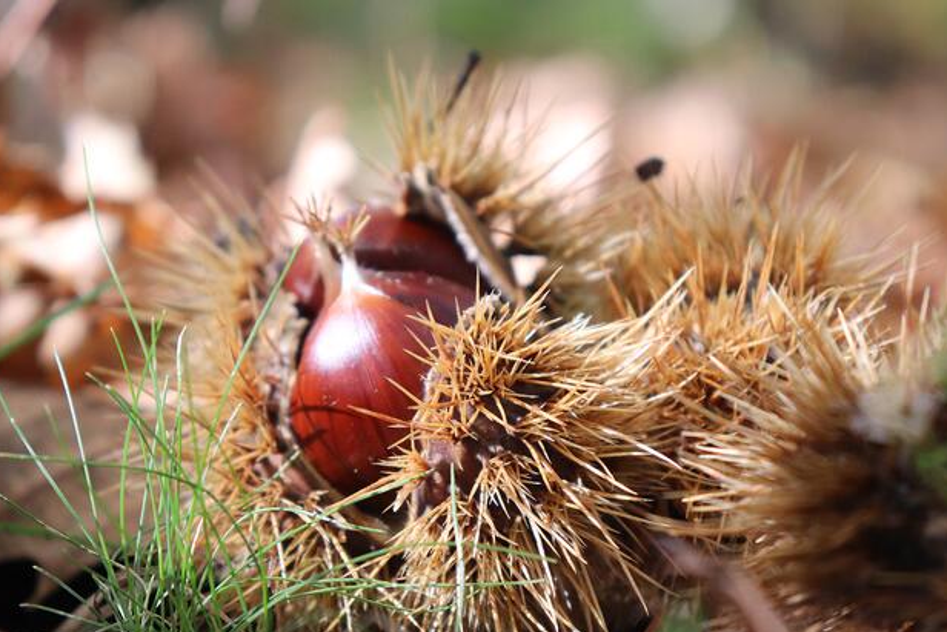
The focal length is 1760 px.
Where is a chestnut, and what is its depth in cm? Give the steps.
Location: (368, 368)
Edge pixels: (322, 475), (411, 272)
Size in pixels = sqrt((411 - 322)^2 + (475 - 272)^2) = 222 px
Real size: about 2.7 cm
Depth = focal length * real size / size in pixels = 1760 * 2.7 / 222 = 21.4 cm
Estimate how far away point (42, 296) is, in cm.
29.2
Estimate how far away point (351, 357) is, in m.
0.213
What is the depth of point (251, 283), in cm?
23.5
